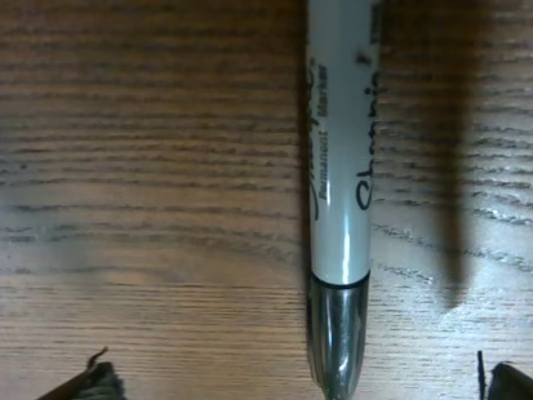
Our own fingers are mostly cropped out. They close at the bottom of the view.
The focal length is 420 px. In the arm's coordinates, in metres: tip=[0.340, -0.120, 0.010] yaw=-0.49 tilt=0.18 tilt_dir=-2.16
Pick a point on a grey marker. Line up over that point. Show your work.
Grey marker: at (343, 20)
Spot straight below the gripper: (305, 344)
Error right in the picture ≈ 0.005 m
Error up in the picture ≈ 0.073 m
Picture right, in the arm's axes = (cos(yaw), sin(yaw)) = (cos(-0.49), sin(-0.49)) = (0.882, -0.471)
Picture up, in the arm's axes = (-sin(yaw), cos(yaw)) = (0.471, 0.882)
Move = error right × picture right + error up × picture up = 0.005 × (0.882, -0.471) + 0.073 × (0.471, 0.882) = (0.039, 0.062) m
New position = tip + move = (0.340, -0.120) + (0.039, 0.062) = (0.379, -0.058) m
Distance to move = √(0.039² + 0.062²) = 0.073 m
Already lined up (within 0.02 m)? 0.073 ≥ 0.02, so no
